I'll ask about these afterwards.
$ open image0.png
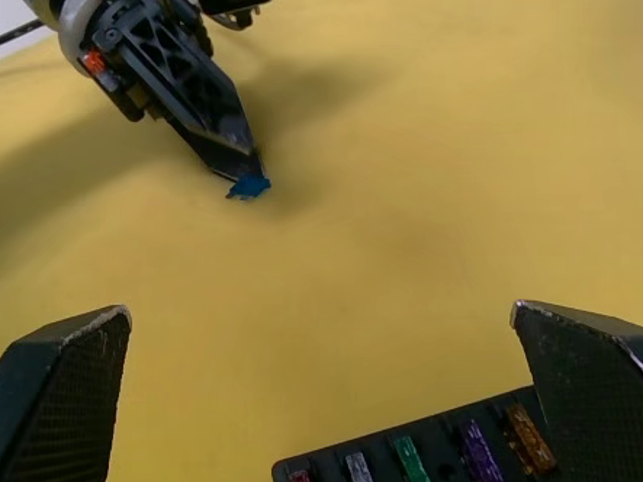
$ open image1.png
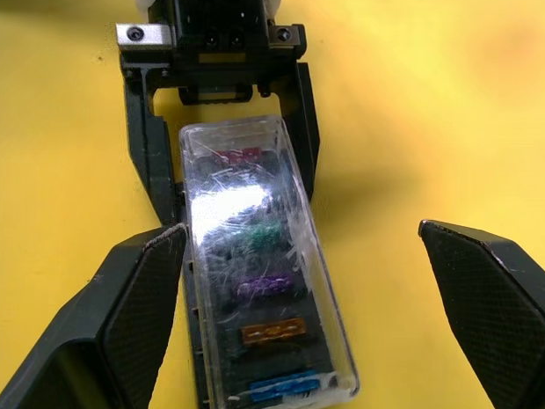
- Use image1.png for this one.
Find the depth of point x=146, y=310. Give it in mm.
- 72mm
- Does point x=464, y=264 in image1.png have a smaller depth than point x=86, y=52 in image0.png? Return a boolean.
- True
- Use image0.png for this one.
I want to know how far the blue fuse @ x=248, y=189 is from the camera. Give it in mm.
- 279mm
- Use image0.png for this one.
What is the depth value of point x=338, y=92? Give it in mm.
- 336mm
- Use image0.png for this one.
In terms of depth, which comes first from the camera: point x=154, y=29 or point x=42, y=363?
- Point x=42, y=363
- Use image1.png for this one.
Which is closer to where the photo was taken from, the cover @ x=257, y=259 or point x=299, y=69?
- The cover @ x=257, y=259
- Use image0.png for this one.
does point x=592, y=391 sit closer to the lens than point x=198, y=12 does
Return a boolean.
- True
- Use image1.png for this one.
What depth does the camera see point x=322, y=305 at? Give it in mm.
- 114mm
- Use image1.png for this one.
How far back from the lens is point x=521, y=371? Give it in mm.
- 64mm
